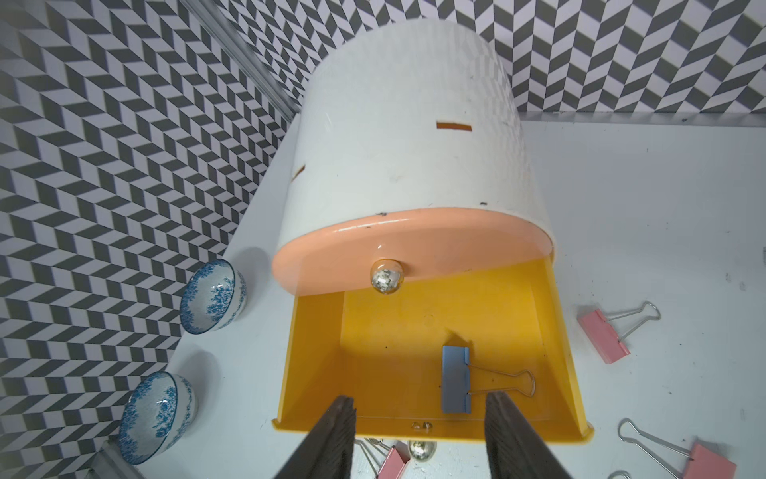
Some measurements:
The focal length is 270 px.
Lateral offset direction of the single blue clip at (455,379) relative to the TCP: left or right?
right

Project the fingertip-to-single blue clip at (455,379) vector onto the approach axis: how long is it?
11 cm

